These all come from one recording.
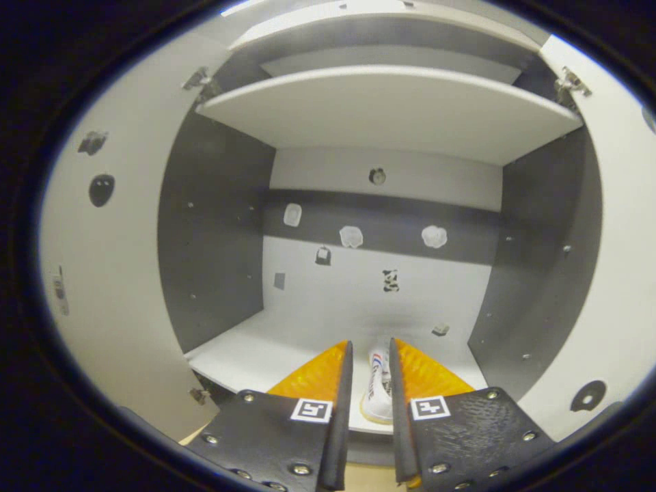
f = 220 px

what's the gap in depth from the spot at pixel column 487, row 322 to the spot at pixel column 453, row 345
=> 63mm.
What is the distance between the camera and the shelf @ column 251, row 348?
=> 339mm.
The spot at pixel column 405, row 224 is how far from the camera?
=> 388mm.
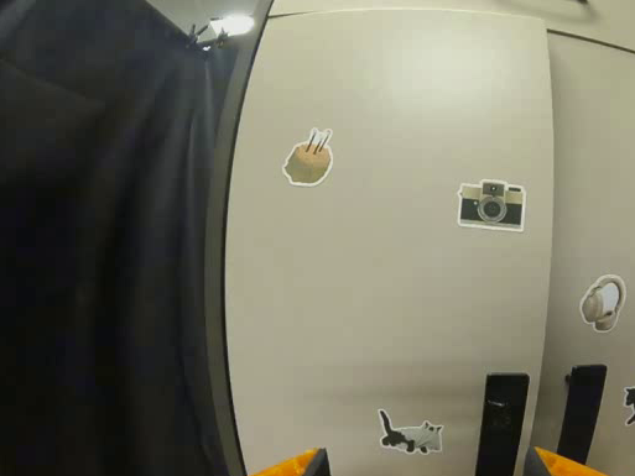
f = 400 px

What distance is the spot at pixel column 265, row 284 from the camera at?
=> 249mm.
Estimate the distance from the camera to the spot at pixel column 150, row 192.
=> 681mm.
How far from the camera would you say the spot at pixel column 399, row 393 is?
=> 223mm.
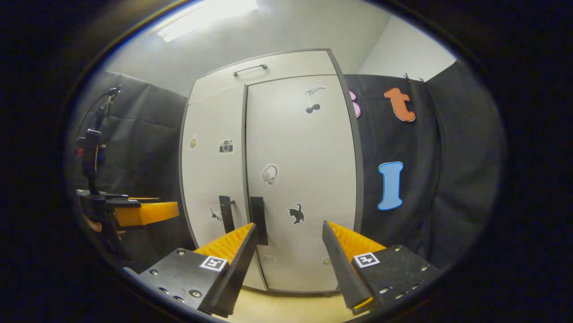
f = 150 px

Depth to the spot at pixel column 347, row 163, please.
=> 290mm.
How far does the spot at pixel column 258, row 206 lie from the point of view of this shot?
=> 321mm.
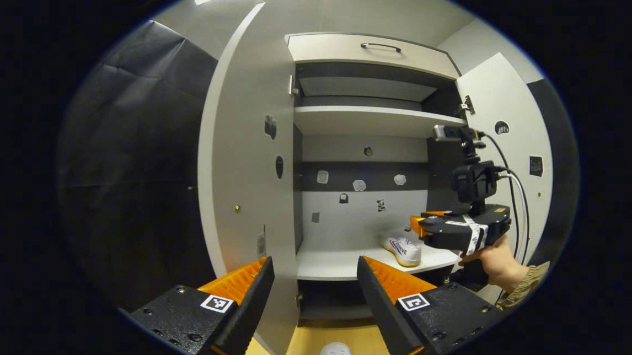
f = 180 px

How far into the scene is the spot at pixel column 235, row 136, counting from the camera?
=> 145mm.
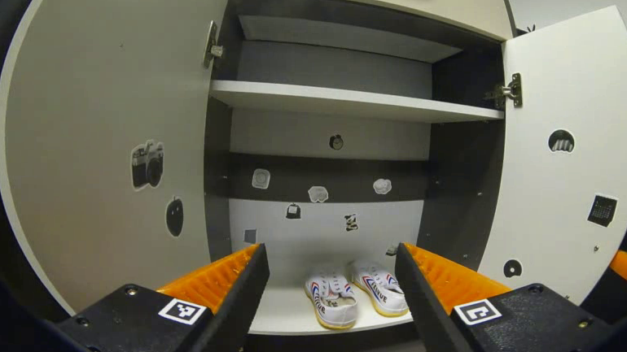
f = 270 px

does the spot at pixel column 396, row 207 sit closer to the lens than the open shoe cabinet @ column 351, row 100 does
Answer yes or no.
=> No.
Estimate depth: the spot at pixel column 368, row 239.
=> 305mm.
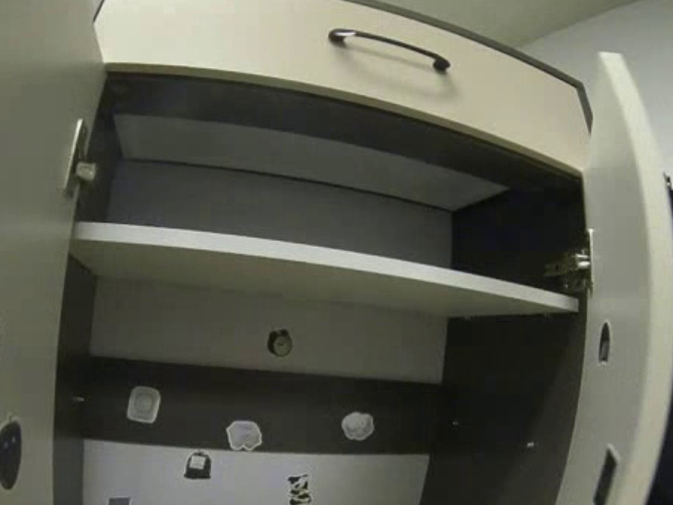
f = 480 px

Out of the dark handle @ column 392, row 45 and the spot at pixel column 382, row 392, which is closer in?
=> The dark handle @ column 392, row 45.
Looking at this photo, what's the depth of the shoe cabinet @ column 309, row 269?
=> 194mm.
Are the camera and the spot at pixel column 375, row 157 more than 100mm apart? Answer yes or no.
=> Yes.
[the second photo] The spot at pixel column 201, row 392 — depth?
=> 652mm.
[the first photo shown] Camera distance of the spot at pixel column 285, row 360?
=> 320mm.
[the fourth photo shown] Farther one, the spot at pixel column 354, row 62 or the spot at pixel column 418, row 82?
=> The spot at pixel column 418, row 82.
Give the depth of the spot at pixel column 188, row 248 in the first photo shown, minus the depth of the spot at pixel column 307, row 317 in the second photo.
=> 46mm.
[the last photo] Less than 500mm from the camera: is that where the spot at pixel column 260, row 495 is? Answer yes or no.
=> Yes.
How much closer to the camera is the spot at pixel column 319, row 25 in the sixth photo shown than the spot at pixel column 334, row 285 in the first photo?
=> 236mm.
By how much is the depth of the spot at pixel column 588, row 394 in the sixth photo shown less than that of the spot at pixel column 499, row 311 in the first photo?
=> 63mm.
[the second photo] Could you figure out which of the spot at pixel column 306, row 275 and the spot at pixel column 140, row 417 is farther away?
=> The spot at pixel column 140, row 417.
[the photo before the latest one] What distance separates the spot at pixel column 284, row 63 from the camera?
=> 253mm.
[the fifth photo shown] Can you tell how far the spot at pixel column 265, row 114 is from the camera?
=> 259mm.
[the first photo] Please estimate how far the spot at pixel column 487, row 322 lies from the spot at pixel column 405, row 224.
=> 263mm.
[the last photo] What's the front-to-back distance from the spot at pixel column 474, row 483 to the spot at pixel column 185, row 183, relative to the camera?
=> 41mm.
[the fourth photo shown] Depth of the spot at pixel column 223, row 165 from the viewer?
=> 129mm.
